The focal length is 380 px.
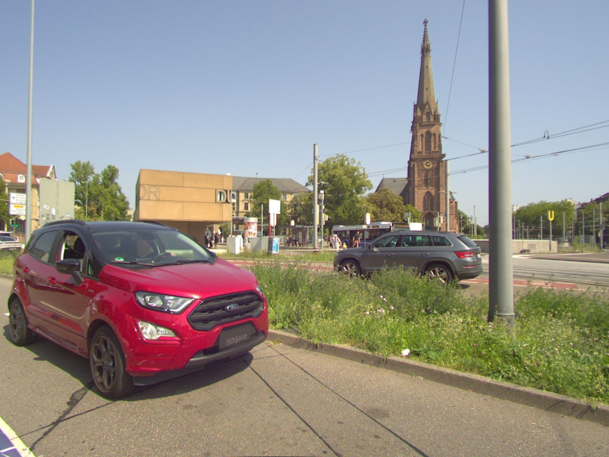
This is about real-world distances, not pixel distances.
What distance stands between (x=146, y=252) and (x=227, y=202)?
34196 mm

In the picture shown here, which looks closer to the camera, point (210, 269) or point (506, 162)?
point (210, 269)

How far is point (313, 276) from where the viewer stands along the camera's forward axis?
7.51m

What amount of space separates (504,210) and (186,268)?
4.19m

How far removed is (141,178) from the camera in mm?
35143

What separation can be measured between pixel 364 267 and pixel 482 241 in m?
3.49

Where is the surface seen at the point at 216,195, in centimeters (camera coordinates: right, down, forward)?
(-915, -325, 3833)

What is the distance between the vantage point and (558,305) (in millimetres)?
6057

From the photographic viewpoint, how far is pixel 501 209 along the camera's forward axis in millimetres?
5289

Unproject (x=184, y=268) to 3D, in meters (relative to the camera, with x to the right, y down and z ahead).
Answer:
(-1.24, 0.40, 3.83)

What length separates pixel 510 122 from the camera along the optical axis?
5.28m

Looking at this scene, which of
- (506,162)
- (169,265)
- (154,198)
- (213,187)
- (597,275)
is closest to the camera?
(169,265)

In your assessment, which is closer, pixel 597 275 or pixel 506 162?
pixel 506 162

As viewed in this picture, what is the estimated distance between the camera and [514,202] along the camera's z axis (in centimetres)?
527

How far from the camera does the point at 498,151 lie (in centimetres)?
534

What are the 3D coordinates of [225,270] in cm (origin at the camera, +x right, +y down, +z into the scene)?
(-94, 48, 438)

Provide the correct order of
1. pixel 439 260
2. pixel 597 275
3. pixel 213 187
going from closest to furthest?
1. pixel 439 260
2. pixel 597 275
3. pixel 213 187

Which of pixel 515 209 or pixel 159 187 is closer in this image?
pixel 515 209

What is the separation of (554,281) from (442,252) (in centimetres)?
509

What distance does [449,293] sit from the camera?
6504 mm

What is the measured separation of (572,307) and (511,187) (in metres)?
2.16

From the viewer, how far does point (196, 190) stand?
37494 mm

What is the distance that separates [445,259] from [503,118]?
6.37 metres
